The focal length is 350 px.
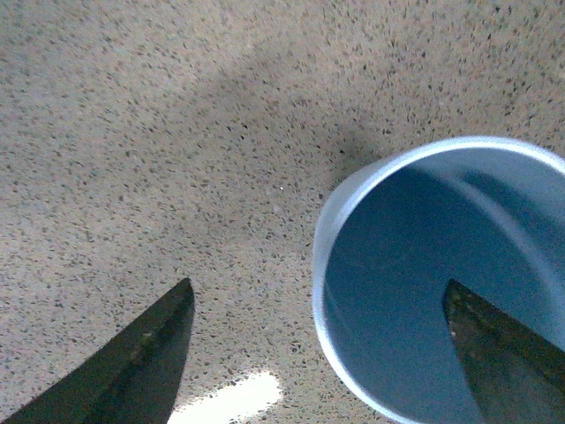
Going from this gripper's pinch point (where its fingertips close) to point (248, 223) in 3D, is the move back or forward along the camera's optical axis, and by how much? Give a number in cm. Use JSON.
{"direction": "forward", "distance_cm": 8.9}

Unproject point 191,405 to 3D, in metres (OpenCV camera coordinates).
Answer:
(-0.052, 0.107, 0.200)

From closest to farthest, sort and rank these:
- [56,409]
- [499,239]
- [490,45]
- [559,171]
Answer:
[56,409]
[559,171]
[499,239]
[490,45]

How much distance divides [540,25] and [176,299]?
0.216 m

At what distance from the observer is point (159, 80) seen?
186 millimetres

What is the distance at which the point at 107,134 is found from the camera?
18.9 cm

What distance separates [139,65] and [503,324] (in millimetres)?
195

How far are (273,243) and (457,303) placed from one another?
112 millimetres

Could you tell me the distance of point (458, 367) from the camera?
0.354 feet

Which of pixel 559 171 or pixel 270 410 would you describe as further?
pixel 270 410

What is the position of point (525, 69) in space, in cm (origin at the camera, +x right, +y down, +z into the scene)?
(12.5, -7.6, 17.9)

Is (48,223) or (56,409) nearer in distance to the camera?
(56,409)

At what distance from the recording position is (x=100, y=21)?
18.5cm

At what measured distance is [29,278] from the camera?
19.6 centimetres

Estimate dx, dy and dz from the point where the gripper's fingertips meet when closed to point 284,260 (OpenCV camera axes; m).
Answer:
(-0.007, 0.002, 0.090)

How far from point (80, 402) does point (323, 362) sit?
6.07 inches

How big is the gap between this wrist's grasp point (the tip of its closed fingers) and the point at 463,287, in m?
0.041

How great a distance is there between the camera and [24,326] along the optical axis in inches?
7.82

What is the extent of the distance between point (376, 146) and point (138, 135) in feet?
0.418

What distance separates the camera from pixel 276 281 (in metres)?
0.193

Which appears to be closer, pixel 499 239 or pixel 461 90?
pixel 499 239

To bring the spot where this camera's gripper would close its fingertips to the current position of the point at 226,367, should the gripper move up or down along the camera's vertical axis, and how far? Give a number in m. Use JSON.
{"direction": "down", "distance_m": 0.063}

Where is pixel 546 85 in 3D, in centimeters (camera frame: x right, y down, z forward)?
(13.6, -6.8, 18.0)

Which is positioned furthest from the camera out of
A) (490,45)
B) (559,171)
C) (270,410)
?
(270,410)

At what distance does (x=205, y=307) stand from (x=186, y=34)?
147 millimetres

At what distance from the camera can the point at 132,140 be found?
0.189 meters

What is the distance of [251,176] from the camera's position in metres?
0.189
